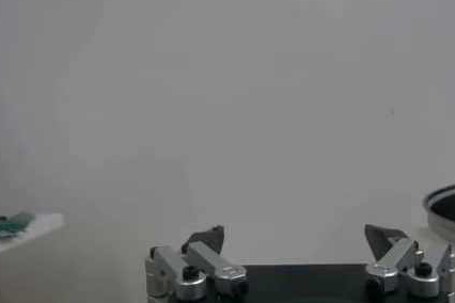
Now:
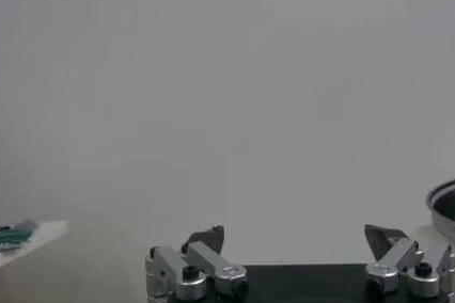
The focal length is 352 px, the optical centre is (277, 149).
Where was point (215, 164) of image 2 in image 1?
[214, 163]
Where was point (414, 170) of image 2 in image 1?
[411, 176]
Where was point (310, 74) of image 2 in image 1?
[312, 78]
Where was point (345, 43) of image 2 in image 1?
[347, 49]
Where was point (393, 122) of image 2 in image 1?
[392, 128]
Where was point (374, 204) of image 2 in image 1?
[370, 209]
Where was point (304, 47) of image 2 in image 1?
[307, 51]
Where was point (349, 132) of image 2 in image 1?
[348, 137]
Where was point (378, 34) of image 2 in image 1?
[380, 42]
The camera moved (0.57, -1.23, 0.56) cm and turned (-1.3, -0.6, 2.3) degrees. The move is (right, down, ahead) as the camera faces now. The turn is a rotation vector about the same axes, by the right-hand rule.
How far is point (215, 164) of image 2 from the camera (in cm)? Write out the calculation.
In image 1: (214, 163)
Lens distortion: small
With the camera's turn undone = (214, 163) rotated by (1.3, 0.6, -2.3) degrees = (218, 157)
Disparity in y = 157 - 164 = -7 px, too small to triangulate
Depth ≈ 65.8 cm
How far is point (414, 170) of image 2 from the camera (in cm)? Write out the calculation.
In image 1: (411, 176)
Lens distortion: small
With the camera's turn undone = (411, 176) rotated by (1.3, 0.6, -2.3) degrees = (416, 163)
Disparity in y = 163 - 170 = -7 px, too small to triangulate
Depth ≈ 63.9 cm
